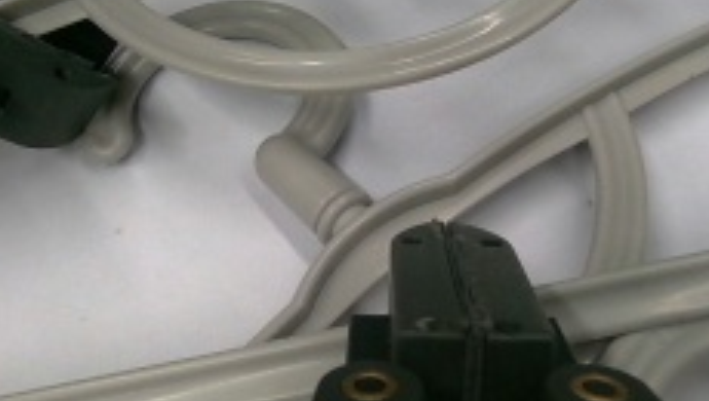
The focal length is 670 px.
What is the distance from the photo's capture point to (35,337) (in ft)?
0.468

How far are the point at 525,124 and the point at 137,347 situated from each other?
3.73 inches

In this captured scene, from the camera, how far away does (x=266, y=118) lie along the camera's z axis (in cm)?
16.6

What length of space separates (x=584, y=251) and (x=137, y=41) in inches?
4.08

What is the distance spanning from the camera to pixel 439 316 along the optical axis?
78 mm

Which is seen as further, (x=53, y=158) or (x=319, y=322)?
(x=53, y=158)

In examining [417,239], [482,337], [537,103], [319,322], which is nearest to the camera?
[482,337]

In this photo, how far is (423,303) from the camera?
81 millimetres

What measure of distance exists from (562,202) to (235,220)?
73 mm

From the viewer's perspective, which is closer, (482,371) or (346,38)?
(482,371)

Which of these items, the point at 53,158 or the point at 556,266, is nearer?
the point at 556,266

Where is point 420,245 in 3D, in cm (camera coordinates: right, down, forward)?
(1.0, 0.7, 9.8)

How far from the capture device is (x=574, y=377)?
0.069 m

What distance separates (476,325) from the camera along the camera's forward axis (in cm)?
7.5

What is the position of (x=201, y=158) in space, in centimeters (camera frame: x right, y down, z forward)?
(-3.6, -1.0, 16.2)

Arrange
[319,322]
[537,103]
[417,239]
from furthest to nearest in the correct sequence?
[537,103]
[319,322]
[417,239]

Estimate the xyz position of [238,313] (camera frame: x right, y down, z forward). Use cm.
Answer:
(-2.4, 2.4, 14.1)

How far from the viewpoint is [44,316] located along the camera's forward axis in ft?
0.476

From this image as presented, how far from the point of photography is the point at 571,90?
0.163 m

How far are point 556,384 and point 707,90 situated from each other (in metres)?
0.120

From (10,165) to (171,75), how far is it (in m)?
0.044

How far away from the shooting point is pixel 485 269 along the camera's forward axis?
0.089m

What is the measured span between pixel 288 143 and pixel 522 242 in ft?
0.183
